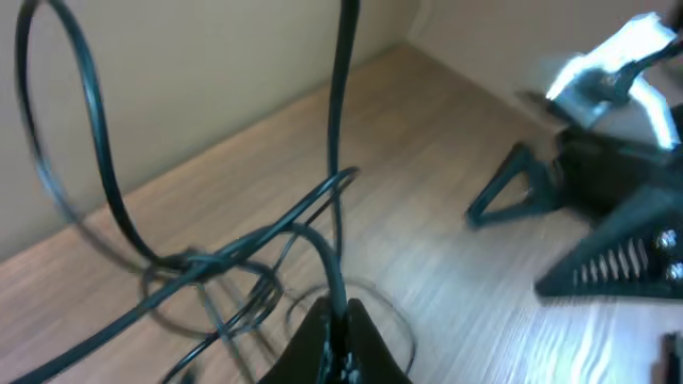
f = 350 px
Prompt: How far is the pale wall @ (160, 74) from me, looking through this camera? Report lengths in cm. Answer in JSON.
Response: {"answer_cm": 40.7}

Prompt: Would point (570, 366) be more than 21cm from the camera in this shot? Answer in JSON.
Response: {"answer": true}

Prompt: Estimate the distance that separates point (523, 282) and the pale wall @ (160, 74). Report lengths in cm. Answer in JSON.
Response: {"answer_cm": 58.6}

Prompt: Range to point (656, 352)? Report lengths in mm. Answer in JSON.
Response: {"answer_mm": 517}

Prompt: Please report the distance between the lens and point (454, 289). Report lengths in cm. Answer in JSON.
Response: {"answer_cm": 49.8}

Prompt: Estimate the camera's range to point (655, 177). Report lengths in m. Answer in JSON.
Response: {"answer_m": 0.173}

